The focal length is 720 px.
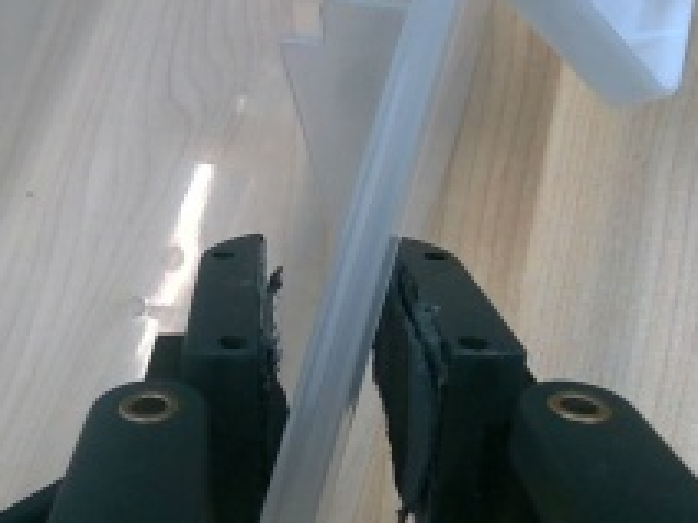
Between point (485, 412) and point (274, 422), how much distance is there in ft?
0.08

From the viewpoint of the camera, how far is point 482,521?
0.08m

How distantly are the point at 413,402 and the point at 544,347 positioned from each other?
92 mm

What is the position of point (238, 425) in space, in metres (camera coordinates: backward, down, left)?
(-0.082, 0.019, 0.013)

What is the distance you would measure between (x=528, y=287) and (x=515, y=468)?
0.348ft

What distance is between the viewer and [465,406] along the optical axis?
0.08 meters

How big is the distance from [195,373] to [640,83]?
0.10 m

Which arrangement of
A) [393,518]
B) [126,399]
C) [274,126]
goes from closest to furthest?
[126,399]
[393,518]
[274,126]

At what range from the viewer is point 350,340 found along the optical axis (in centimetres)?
8.8

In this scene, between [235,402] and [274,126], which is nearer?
[235,402]

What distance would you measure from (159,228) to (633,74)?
12.2cm

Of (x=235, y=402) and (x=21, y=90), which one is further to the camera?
(x=21, y=90)

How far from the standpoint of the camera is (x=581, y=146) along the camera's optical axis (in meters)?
0.19

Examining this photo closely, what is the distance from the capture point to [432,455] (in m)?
0.08

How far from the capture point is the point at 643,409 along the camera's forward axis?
165 millimetres

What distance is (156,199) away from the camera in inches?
7.81

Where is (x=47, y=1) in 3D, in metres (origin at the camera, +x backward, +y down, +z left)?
(-0.233, -0.087, 0.100)

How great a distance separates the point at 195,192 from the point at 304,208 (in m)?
0.03

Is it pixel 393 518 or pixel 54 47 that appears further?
pixel 54 47

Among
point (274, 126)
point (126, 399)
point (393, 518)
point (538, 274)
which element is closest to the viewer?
point (126, 399)

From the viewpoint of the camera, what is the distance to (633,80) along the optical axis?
133 mm

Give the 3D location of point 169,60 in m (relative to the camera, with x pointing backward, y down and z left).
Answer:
(-0.217, -0.061, 0.055)

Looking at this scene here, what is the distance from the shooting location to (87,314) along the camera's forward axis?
0.19 metres
